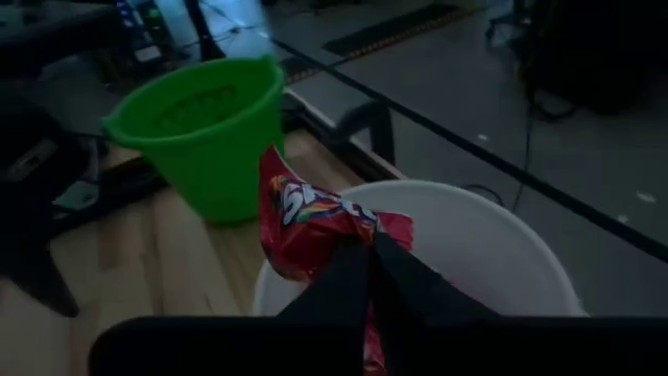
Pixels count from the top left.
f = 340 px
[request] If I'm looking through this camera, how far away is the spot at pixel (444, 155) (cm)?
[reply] 171.3 centimeters
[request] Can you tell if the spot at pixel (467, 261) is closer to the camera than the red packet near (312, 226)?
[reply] no
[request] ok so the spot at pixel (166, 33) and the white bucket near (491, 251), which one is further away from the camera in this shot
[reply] the spot at pixel (166, 33)
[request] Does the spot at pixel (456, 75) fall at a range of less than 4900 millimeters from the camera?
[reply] yes
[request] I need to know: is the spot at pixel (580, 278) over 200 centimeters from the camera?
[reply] no
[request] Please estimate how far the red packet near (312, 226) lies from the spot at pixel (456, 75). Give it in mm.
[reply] 2484 millimeters
